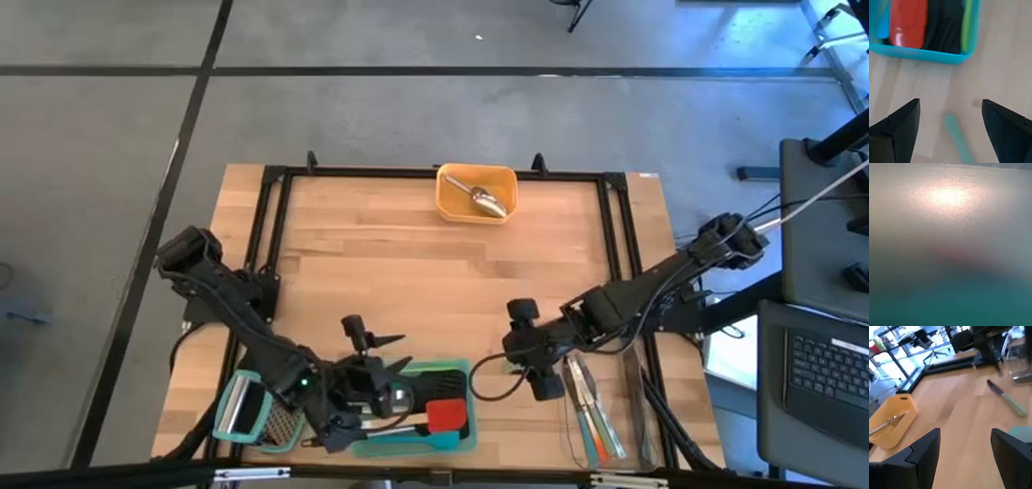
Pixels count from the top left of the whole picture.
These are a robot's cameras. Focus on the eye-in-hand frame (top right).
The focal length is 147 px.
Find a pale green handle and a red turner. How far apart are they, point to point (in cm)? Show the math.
Pale green handle: pixel (956, 131), depth ≈ 23.9 cm
Red turner: pixel (908, 20), depth ≈ 23.8 cm
Offset in the image plane ≈ 19.7 cm
Depth offset = 23.9 - 23.8 = 0.1 cm
Distance = √(offset in the image plane² + depth offset²) = √(19.7² + 0.1²) = 19.7 cm
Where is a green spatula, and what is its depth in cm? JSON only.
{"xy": [966, 22], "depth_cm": 21.9}
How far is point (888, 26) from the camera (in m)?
0.258
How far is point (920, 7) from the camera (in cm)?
24.4
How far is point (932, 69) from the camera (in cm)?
26.2
